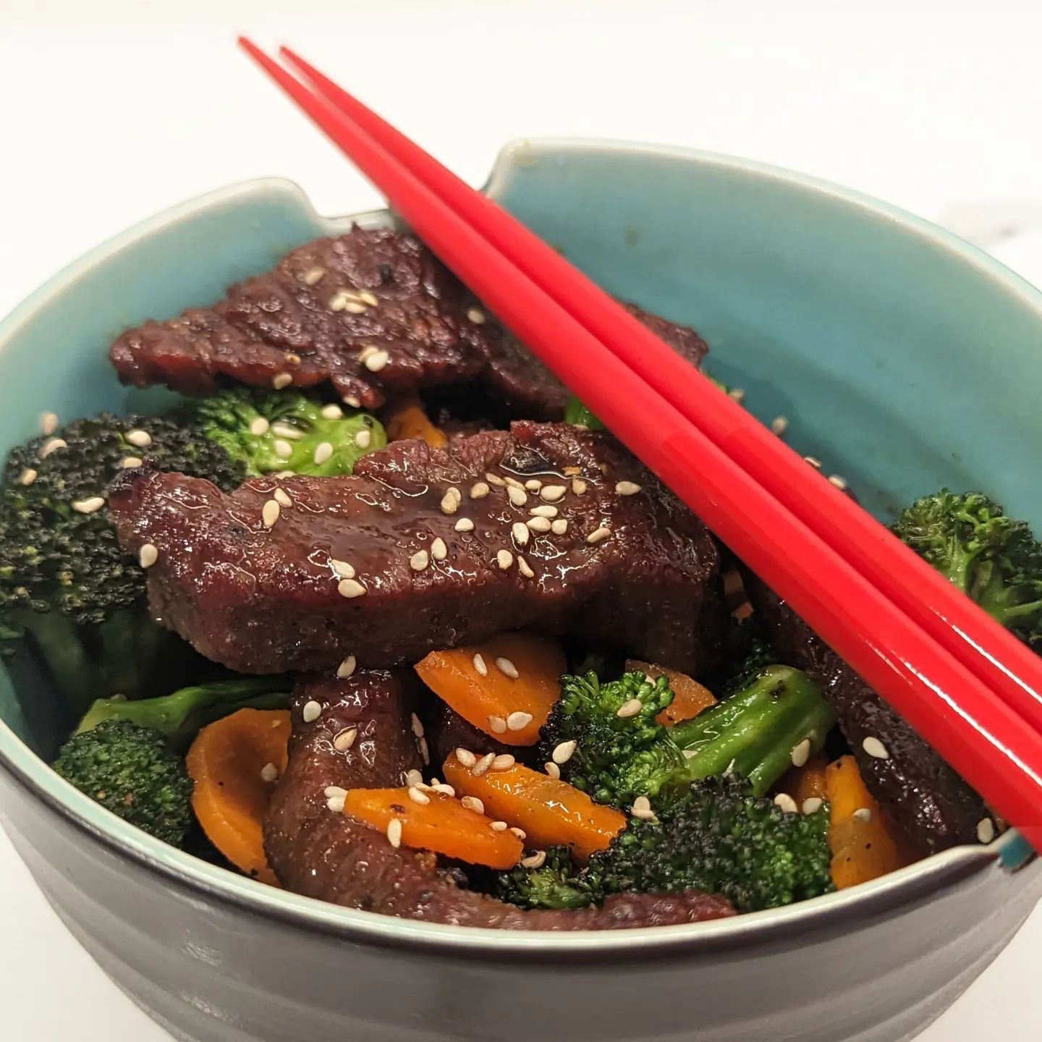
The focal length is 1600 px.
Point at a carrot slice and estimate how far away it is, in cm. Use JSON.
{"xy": [435, 824], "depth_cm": 19.5}
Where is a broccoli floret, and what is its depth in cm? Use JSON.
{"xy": [684, 745], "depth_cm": 20.6}
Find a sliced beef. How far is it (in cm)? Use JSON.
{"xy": [430, 556], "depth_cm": 20.6}
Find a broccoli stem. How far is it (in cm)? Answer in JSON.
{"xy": [755, 729], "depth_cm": 20.6}
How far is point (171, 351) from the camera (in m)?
0.231
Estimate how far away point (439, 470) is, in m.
0.218
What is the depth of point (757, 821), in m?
0.185
